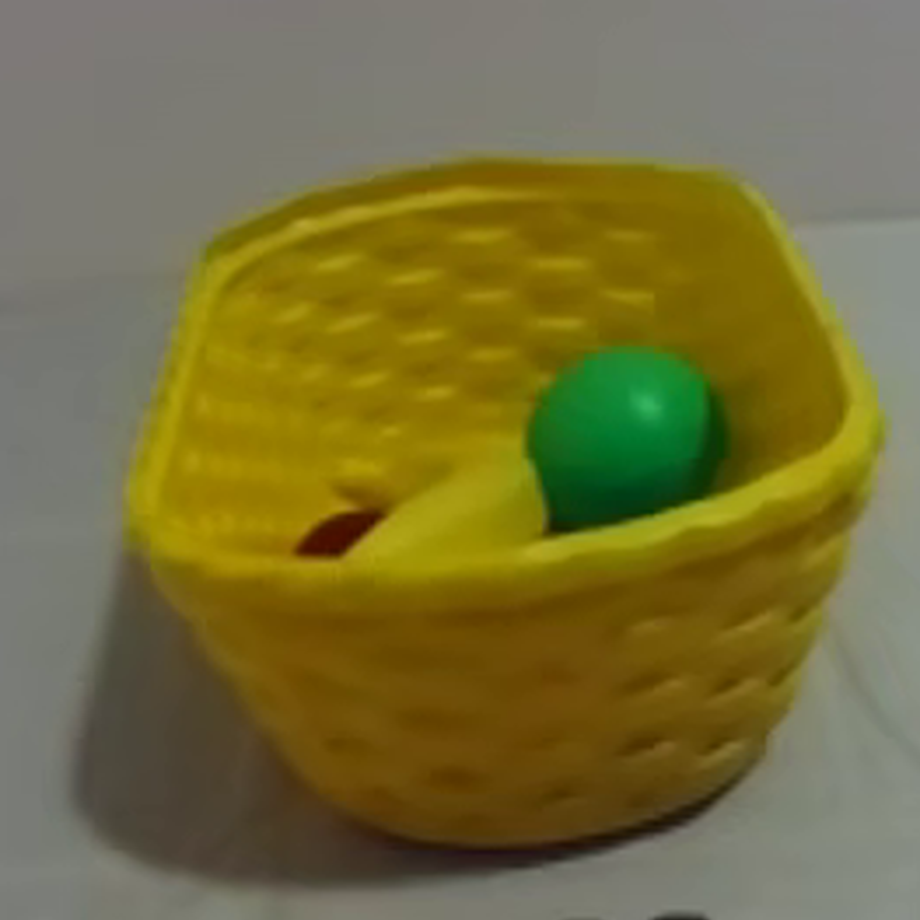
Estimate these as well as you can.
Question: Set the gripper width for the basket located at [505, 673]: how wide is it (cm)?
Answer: About 17.4 cm across.

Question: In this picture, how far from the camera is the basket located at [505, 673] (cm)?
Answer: Estimated at 29.8 cm.

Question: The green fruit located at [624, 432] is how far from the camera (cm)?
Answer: Its depth is about 40.8 cm.

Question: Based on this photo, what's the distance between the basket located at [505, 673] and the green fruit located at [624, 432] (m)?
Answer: About 0.133 m apart.

